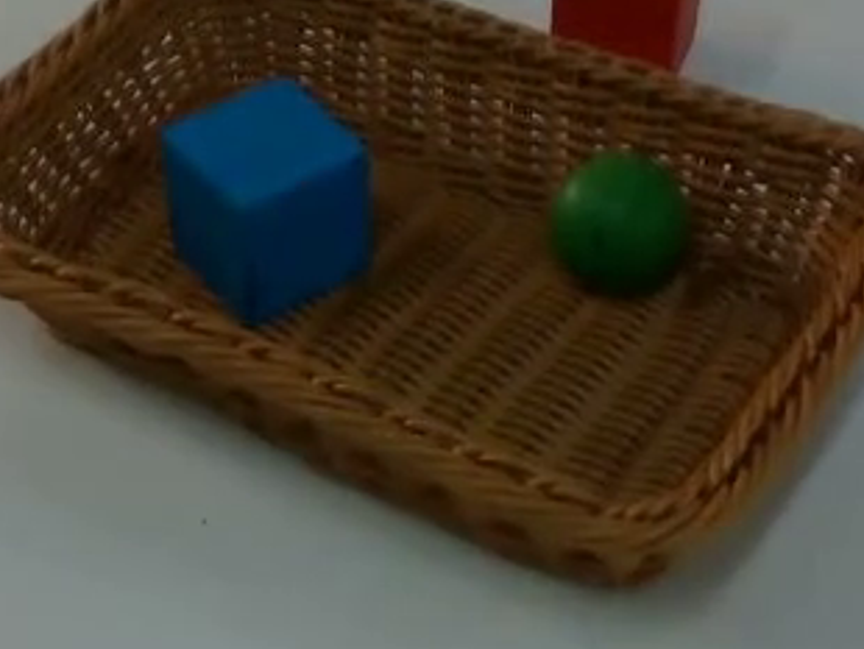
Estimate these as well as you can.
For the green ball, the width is 4.3 cm.
